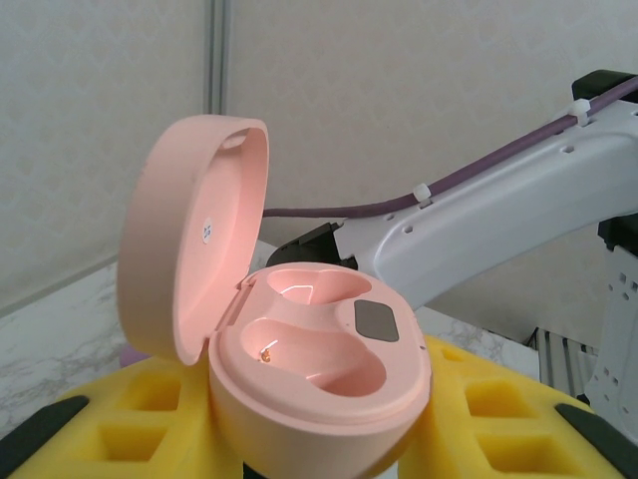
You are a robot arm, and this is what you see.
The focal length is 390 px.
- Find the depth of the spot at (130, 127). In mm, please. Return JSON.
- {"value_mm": 659}
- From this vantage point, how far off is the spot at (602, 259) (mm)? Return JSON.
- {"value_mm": 619}
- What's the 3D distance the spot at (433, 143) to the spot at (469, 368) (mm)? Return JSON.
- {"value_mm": 655}
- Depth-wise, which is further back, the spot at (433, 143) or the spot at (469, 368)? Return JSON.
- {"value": "spot at (433, 143)"}
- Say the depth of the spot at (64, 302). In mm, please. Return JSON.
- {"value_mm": 576}
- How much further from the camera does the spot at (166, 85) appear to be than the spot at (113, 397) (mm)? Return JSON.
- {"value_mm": 638}
